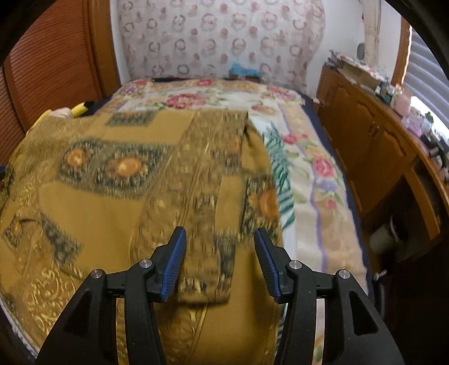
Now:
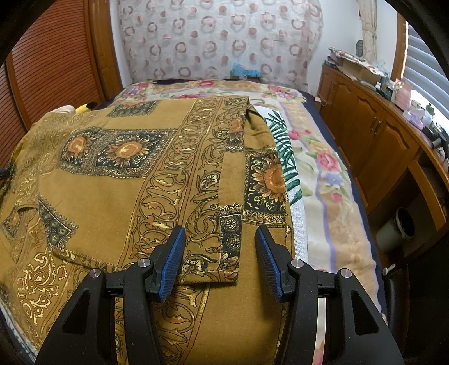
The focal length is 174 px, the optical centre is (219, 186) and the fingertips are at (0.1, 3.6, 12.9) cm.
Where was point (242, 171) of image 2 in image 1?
[238, 196]
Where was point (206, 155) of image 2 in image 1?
[204, 176]
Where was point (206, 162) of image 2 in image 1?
[204, 184]
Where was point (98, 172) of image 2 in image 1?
[98, 190]
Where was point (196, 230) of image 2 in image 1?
[194, 252]
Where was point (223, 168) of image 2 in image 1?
[220, 192]
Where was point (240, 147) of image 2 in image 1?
[237, 170]
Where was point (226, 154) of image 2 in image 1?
[223, 177]
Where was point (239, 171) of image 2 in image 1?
[236, 196]
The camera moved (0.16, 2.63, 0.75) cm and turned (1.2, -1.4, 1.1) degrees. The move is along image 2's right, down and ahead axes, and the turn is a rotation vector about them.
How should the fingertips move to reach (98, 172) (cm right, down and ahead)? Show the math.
In image 1: (98, 190)
Lens distortion: too large to triangulate
Estimated depth: about 16.1 cm
Right of the camera: about -13.7 cm
Down from the camera: about -1.6 cm
Offset = (right, down, depth) - fingertips = (-13.7, -1.6, 16.1) - (0.1, 3.6, 12.9) = (-13.8, -5.2, 3.2) cm
Between the fingers? no
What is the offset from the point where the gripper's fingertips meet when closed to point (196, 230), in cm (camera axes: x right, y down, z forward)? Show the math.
In image 1: (194, 252)
Lens distortion: too large to triangulate
Estimated depth: about 11.7 cm
Right of the camera: about -1.6 cm
Down from the camera: about 3.1 cm
Offset = (right, down, depth) - fingertips = (-1.6, 3.1, 11.7) - (0.1, 3.6, 12.9) = (-1.7, -0.5, -1.2) cm
Between the fingers? yes
